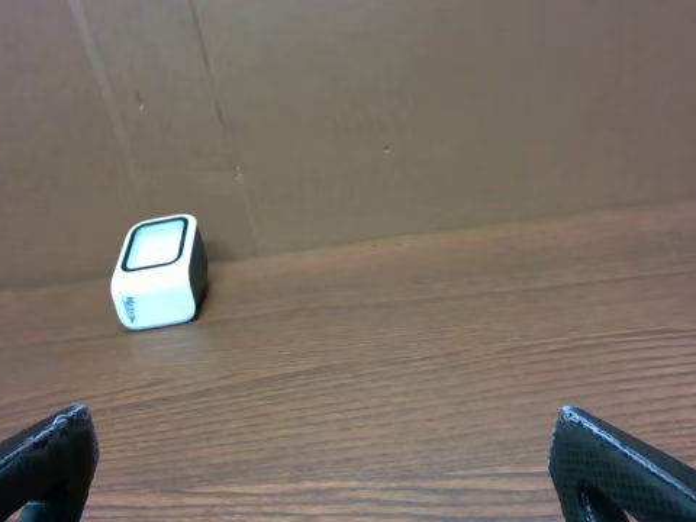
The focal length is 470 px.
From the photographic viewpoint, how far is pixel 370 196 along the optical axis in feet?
2.030

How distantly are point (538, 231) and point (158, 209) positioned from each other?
19.65 inches

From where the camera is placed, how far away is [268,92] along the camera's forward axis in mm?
566

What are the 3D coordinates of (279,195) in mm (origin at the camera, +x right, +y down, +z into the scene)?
(-92, -88, 623)

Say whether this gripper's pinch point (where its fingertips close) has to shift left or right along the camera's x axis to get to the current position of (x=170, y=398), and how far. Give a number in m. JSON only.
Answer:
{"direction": "left", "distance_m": 0.150}

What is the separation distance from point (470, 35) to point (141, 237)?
445mm

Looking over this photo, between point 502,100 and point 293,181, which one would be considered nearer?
point 502,100

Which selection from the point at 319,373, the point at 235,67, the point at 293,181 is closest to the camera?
the point at 319,373

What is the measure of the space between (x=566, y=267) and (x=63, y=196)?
0.651 m

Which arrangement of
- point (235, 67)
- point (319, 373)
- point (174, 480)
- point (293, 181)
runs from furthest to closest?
point (293, 181) > point (235, 67) > point (319, 373) > point (174, 480)

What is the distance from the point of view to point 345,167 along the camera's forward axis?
60.2 centimetres

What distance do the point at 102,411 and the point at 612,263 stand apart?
51.1 centimetres

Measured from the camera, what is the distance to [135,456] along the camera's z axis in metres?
0.348

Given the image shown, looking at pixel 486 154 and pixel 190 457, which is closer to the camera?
pixel 190 457

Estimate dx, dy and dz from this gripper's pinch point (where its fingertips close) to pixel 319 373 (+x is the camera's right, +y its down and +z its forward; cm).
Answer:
(-1.9, 6.2, 30.9)

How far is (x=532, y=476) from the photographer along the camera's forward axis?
0.288m

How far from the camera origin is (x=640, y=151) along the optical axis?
581 mm

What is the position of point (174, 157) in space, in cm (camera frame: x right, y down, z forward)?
(-22.9, -13.7, 60.6)

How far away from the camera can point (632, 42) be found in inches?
20.81

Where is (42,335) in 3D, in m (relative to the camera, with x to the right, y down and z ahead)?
(-0.367, 0.090, 0.542)

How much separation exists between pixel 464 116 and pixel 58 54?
1.651 feet

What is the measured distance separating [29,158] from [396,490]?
63.7 centimetres

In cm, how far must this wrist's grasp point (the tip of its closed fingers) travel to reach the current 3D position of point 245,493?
24.9

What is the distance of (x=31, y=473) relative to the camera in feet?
0.237

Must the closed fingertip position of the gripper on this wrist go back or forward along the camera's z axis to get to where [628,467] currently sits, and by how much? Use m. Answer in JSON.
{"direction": "back", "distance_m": 0.021}

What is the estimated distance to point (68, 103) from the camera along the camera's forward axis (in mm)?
581

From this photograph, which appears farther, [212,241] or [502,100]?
[212,241]
